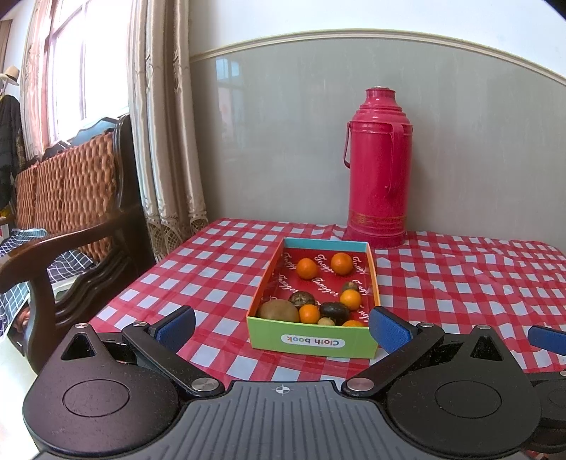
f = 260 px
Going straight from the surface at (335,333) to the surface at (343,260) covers 20.0 centimeters.
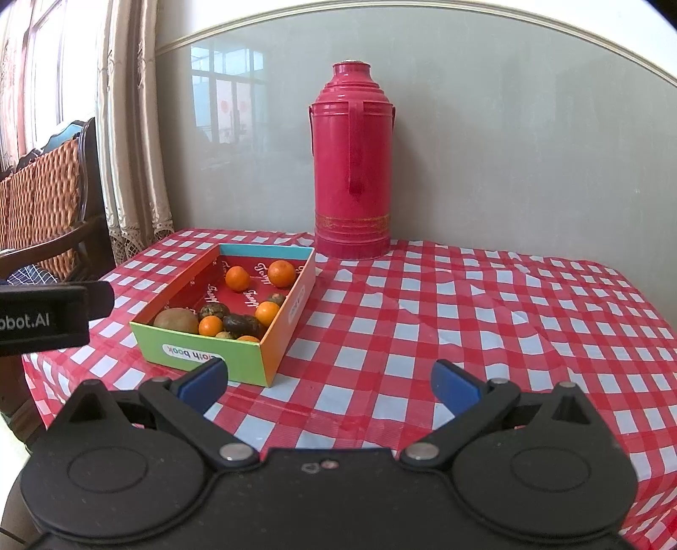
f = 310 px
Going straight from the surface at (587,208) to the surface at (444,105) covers 38.9 centimeters.
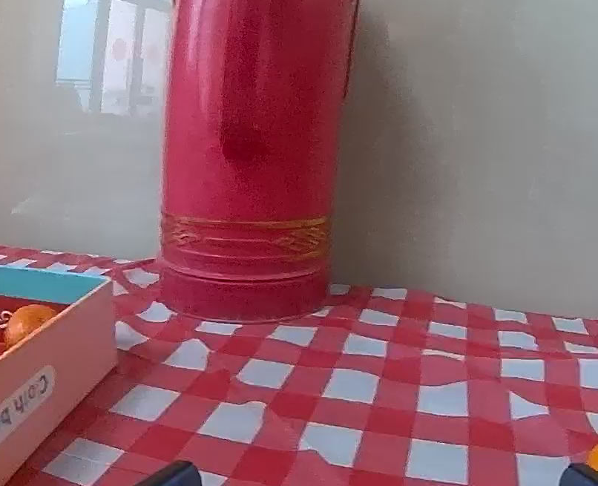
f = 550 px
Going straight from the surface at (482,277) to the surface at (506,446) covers 26.1 centimeters.
